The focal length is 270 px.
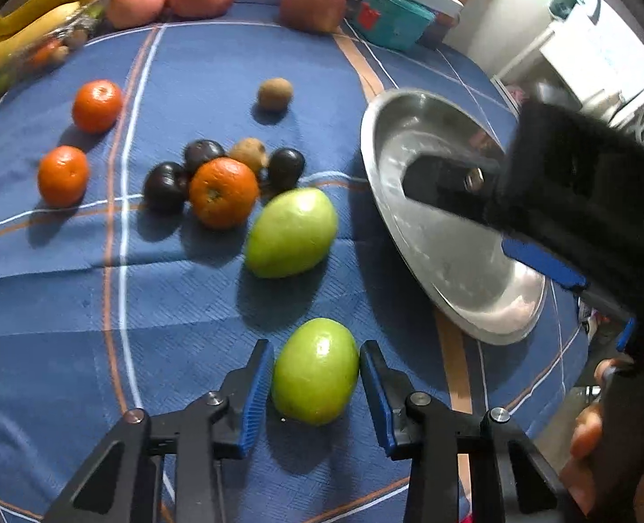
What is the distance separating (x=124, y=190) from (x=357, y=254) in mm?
148

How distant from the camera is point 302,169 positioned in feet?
0.502

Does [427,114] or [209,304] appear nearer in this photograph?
[209,304]

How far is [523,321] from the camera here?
0.178 metres

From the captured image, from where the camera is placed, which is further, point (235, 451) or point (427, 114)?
point (427, 114)

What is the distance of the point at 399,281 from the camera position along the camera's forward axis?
0.567 ft

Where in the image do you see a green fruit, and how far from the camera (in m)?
[315,371], 0.100 m

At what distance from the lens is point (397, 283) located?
172 mm

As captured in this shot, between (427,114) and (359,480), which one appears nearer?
(359,480)

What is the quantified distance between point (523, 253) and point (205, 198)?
0.174m

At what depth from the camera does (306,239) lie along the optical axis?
0.128 meters

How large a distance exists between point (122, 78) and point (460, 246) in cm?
31.9

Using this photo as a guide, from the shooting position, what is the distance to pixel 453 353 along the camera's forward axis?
176 millimetres

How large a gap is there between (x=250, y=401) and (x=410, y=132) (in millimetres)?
242

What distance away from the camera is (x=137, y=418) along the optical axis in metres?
0.057

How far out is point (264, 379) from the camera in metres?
0.095

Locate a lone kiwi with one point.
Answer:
[275, 94]

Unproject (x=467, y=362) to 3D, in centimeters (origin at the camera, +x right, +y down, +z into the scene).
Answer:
(11.2, 7.6, 17.8)

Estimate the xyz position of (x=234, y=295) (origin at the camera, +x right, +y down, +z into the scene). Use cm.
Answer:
(-4.5, 1.7, 13.6)
